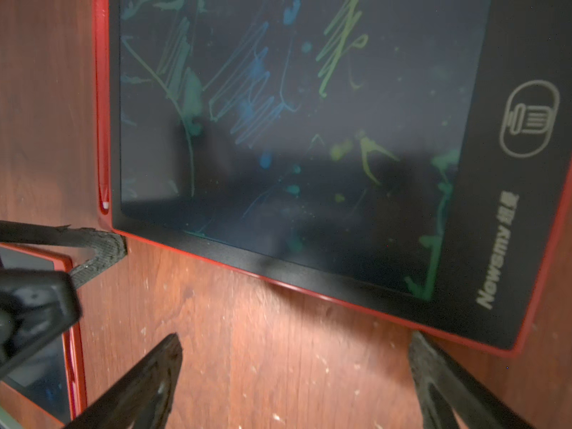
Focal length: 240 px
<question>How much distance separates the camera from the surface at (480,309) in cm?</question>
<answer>7.8</answer>
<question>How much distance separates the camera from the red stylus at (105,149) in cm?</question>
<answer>15.2</answer>
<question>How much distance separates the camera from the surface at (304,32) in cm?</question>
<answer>9.4</answer>
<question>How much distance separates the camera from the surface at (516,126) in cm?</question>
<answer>7.0</answer>
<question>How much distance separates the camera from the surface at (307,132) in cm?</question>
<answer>9.8</answer>
